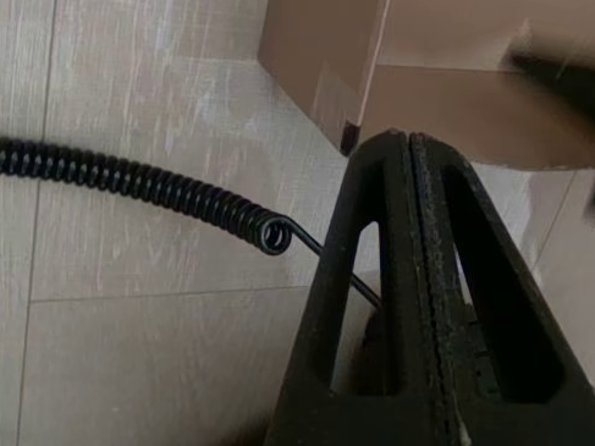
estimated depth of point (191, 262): 54.1 centimeters.
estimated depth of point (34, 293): 51.1 centimeters.
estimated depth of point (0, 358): 52.9 centimeters.
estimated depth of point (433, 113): 45.9 centimeters.
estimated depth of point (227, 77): 47.7 centimeters.
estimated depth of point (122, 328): 55.1 centimeters.
